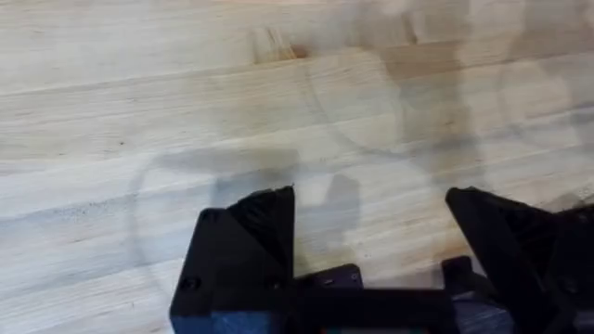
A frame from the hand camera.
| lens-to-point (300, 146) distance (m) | 0.454 |
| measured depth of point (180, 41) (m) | 0.423 |
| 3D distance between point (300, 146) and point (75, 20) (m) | 0.308 |
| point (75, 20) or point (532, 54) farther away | point (532, 54) |
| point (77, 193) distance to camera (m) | 0.402 |
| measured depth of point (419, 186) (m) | 0.489 |
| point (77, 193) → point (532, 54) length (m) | 0.672 |
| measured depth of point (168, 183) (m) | 0.422 |
